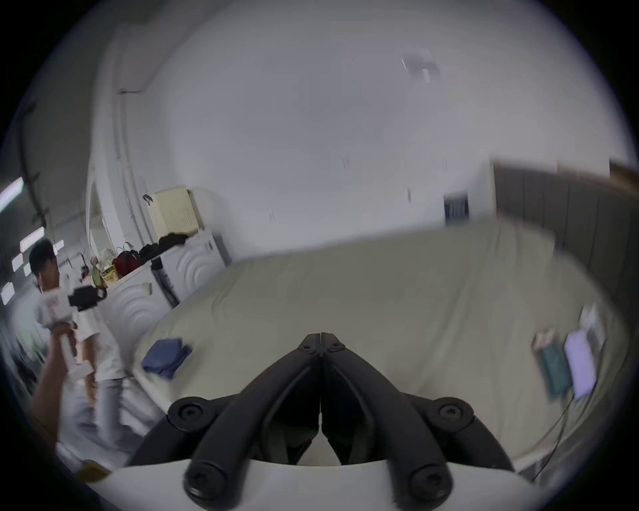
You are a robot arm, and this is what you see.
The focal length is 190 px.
Q: Say which is nearer to the lens: point 274,297 or point 458,343.
(A) point 458,343
(B) point 274,297
A: (A) point 458,343
Q: Say which is nearer to the lens: point 302,187 or point 436,379.
(A) point 302,187
(B) point 436,379
A: (B) point 436,379
Q: Say which is nearer to the lens: point 250,306 or point 287,203.
(A) point 287,203
(B) point 250,306
A: (B) point 250,306
Q: Estimate depth: point 327,100.
(A) 184.2cm
(B) 93.8cm
A: (B) 93.8cm
Q: Work out how far point 458,343 is from point 302,187.
(A) 121.8cm
(B) 72.0cm
(C) 42.6cm
(D) 205.9cm
A: (A) 121.8cm
